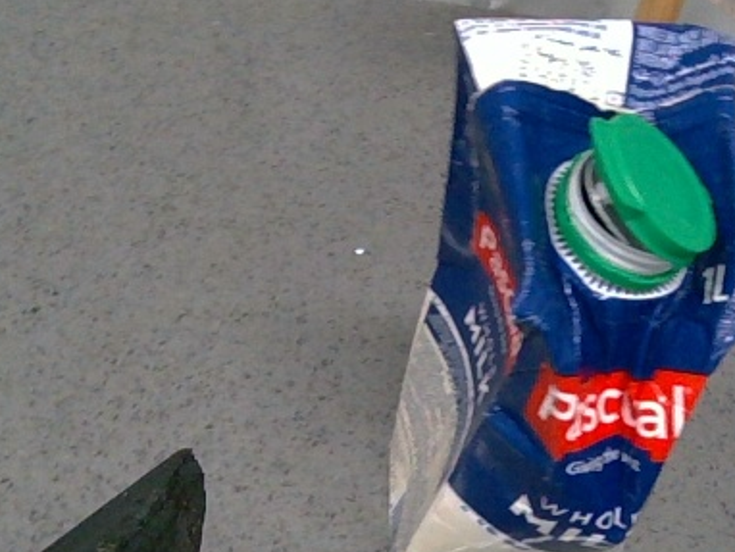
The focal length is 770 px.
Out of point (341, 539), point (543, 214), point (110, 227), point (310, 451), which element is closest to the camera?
point (543, 214)

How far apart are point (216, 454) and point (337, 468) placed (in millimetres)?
49

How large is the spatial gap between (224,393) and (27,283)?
0.362ft

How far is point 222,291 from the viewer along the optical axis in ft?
1.218

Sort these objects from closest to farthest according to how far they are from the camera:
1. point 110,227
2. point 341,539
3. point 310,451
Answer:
point 341,539, point 310,451, point 110,227

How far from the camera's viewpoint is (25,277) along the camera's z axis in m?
0.372

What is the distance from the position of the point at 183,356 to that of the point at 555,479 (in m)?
0.226

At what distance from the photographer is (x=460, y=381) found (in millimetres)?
211

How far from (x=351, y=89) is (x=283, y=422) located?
235 millimetres

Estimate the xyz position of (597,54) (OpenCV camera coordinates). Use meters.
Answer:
(0.048, -0.046, 0.159)

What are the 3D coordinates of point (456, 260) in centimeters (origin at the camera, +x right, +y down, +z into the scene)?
(2.4, -0.4, 20.3)

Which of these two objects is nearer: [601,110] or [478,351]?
[601,110]

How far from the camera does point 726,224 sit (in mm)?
145

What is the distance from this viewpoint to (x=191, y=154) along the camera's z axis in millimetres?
434

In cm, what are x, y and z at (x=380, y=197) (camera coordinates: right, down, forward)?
(0.8, -4.2, 41.9)

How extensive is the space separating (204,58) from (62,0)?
109mm

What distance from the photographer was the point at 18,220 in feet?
1.299

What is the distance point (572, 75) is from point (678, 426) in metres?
0.073

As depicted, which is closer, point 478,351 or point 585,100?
point 585,100

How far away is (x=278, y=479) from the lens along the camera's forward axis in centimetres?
30.7

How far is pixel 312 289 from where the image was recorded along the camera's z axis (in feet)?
1.229

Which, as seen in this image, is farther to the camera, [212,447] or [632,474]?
[212,447]

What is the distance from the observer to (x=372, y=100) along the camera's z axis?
47.5 cm
